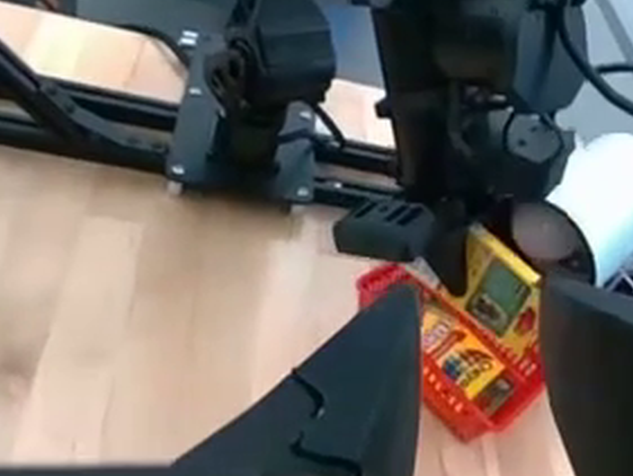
Point column 399, row 325 lies at roughly 3 inches from the camera.
Taking depth into account, point column 341, row 181 and point column 228, row 86 are 6 inches apart.
The camera depth at point column 228, row 86 is 24 inches.
Between point column 366, row 140 and point column 305, row 461, the object deeper in the scene is point column 366, row 140.
